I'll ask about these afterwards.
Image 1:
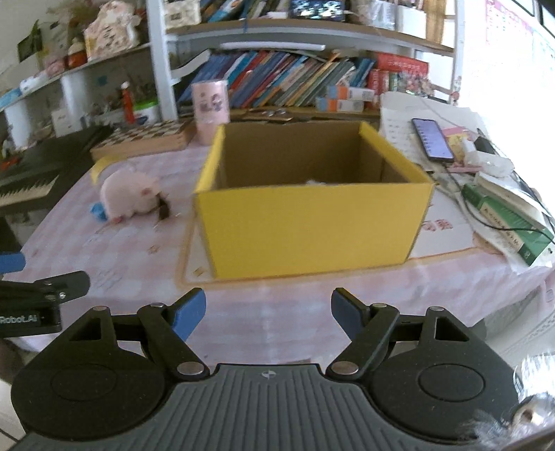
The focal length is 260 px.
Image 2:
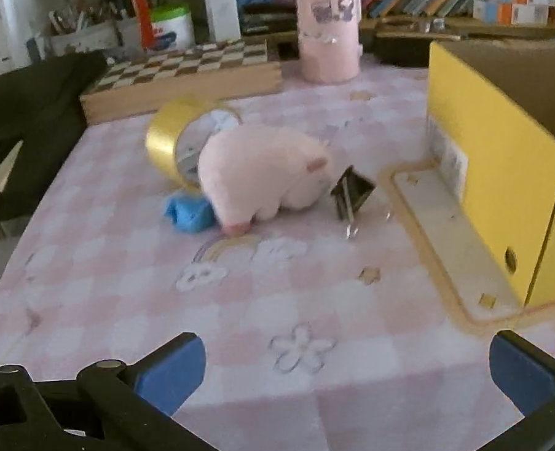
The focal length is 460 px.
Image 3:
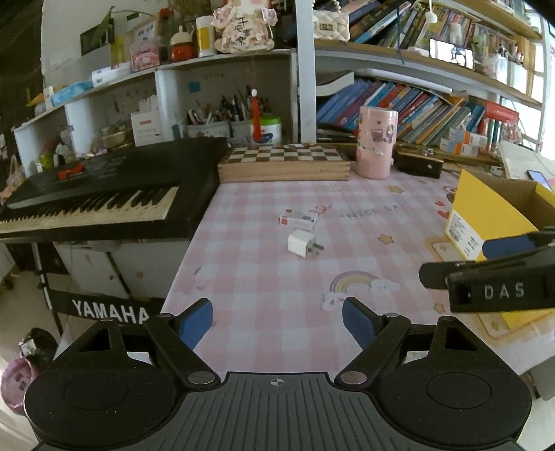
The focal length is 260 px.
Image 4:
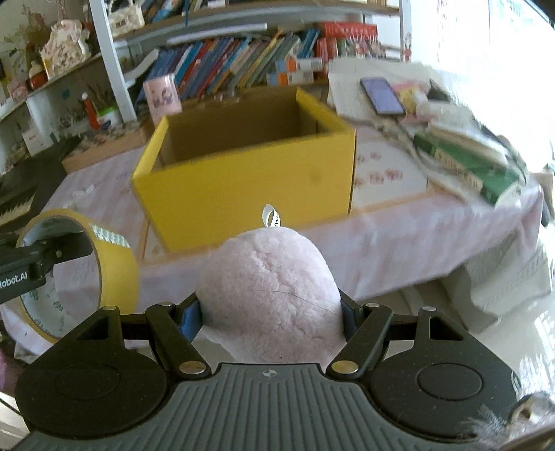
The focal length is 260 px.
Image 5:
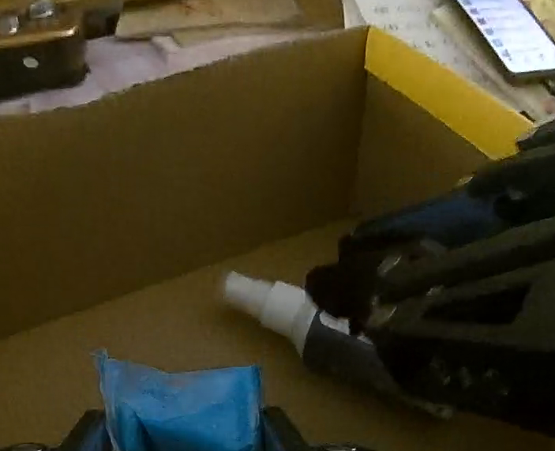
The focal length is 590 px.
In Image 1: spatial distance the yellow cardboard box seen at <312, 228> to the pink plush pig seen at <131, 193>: 11.3 in
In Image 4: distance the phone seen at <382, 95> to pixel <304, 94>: 11.7 in
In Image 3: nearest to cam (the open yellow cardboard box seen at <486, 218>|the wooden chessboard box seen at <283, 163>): the open yellow cardboard box
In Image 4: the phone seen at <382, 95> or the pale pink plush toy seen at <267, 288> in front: the pale pink plush toy
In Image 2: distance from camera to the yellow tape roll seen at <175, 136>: 15.0 in
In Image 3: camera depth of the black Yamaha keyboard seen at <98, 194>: 20.4 in
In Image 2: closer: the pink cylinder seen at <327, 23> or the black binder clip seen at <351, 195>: the black binder clip
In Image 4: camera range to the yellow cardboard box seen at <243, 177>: 10.2 in
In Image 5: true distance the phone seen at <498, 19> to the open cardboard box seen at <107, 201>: 15.6 in
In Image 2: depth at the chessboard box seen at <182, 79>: 23.0 in
